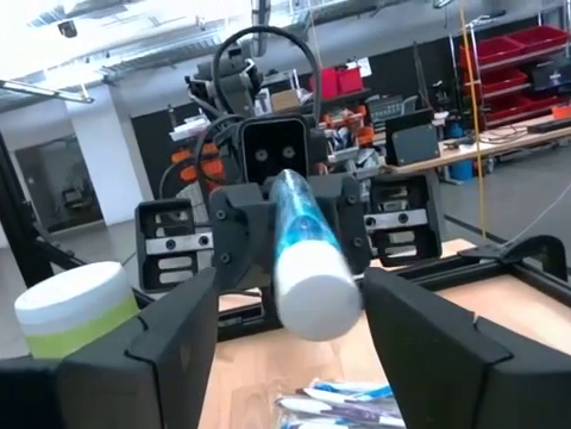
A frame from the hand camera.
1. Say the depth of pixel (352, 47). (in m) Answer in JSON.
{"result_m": 4.83}
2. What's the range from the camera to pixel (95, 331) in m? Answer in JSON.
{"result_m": 0.35}
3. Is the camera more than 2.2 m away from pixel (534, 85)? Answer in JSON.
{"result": true}
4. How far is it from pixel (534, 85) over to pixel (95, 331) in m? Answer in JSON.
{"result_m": 5.18}
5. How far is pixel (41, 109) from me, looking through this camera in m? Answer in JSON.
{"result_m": 4.82}
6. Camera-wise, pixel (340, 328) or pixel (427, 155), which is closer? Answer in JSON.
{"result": "pixel (340, 328)"}
